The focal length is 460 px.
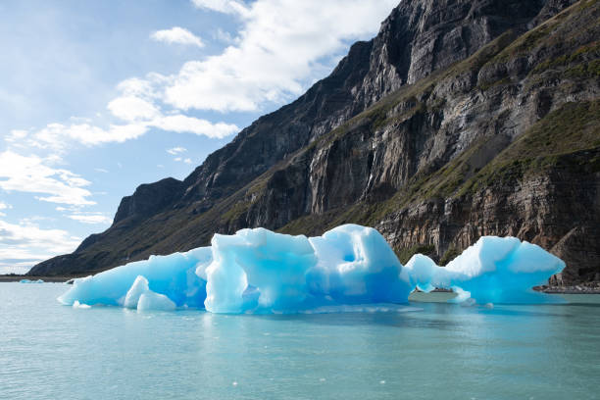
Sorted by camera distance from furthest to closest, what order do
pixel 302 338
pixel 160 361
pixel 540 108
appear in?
pixel 540 108
pixel 302 338
pixel 160 361

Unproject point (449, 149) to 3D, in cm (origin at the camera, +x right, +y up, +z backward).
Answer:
(2338, 790, -7206)

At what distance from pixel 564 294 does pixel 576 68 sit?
36.4 meters

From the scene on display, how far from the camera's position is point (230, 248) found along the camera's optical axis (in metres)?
18.5

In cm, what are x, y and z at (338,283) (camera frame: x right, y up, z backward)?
(172, -373, -2048)

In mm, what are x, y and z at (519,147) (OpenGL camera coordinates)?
(25619, 6132, -53875)

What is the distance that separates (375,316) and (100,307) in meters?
16.0

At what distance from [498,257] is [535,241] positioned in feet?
79.2

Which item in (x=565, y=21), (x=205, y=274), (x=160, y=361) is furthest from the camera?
(x=565, y=21)

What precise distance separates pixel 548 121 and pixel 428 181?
61.5ft

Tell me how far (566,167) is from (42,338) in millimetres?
46758

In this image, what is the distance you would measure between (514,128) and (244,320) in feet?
183

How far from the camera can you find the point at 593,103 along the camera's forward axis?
5094cm

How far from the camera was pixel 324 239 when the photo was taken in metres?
23.2

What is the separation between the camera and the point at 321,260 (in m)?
21.6

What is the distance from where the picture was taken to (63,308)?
2566cm

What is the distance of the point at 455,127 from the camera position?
72188 mm

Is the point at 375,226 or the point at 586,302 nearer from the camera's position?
the point at 586,302

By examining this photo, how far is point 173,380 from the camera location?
306 inches

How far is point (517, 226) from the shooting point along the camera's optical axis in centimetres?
4738

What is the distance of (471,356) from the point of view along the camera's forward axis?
371 inches

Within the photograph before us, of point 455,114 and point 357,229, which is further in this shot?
point 455,114

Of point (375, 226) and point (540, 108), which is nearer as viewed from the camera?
point (540, 108)
